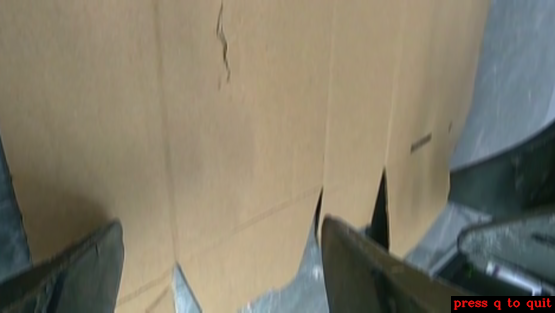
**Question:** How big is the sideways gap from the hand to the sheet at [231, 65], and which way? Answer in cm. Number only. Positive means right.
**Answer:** +0.5

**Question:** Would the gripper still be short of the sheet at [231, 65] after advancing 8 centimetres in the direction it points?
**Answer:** no

